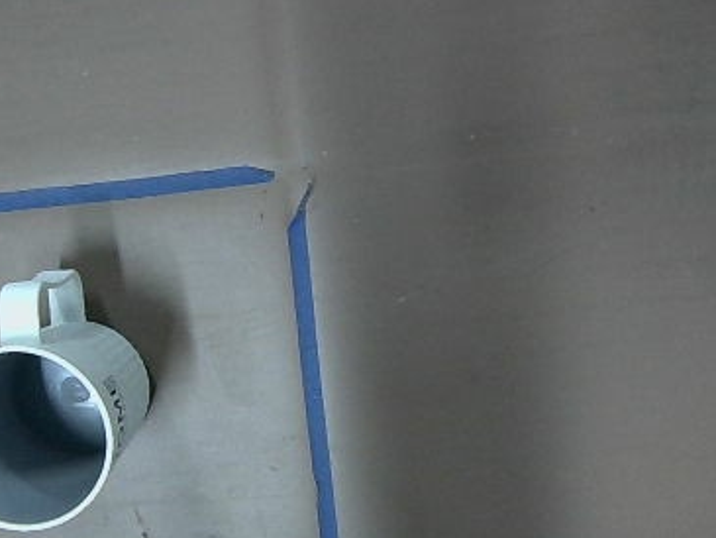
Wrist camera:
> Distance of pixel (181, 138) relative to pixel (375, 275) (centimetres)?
12 centimetres.
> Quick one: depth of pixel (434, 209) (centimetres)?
48 centimetres.
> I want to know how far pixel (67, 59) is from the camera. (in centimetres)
46 centimetres.
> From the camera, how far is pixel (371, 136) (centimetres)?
47 centimetres.
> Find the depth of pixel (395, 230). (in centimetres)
48 centimetres.
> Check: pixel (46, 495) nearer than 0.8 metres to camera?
Yes.
